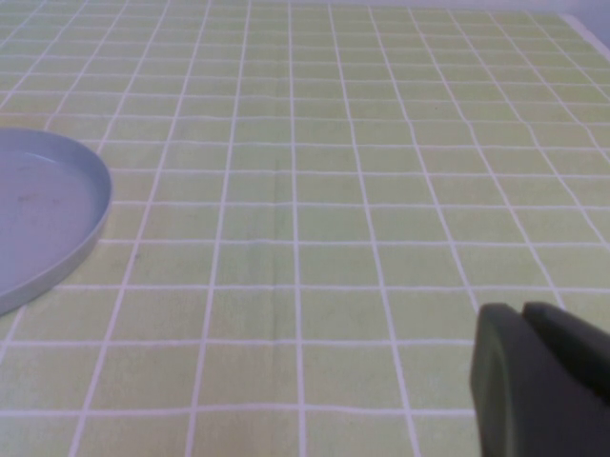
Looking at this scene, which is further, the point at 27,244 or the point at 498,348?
the point at 27,244

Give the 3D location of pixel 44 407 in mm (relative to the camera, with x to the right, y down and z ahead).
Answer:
(-122, 78, 274)

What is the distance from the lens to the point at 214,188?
1.373 ft

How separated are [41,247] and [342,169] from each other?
0.218m

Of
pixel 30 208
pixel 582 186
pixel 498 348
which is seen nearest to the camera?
pixel 498 348

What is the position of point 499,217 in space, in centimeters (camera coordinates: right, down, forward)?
(13.7, -1.6, 40.6)

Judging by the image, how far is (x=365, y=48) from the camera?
2.099 ft

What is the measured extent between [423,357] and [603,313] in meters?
0.116

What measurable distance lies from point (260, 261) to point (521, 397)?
0.285 metres

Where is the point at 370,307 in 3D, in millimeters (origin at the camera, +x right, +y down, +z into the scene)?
(39, 38, 333)

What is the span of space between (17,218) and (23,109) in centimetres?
15.9

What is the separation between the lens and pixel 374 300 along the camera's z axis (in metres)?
0.337

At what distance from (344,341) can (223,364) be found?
2.59 inches

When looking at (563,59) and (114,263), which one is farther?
(563,59)

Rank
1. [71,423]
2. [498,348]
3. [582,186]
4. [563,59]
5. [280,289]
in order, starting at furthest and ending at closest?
[563,59] > [582,186] > [280,289] > [71,423] > [498,348]

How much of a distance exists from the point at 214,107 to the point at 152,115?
2.18 inches

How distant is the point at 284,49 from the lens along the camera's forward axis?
0.627 meters

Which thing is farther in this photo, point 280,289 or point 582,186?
point 582,186

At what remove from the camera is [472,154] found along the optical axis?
0.471m

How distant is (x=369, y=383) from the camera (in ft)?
0.958

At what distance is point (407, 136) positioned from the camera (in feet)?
1.610

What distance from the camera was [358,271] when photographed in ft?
1.169

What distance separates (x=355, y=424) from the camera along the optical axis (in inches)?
10.77
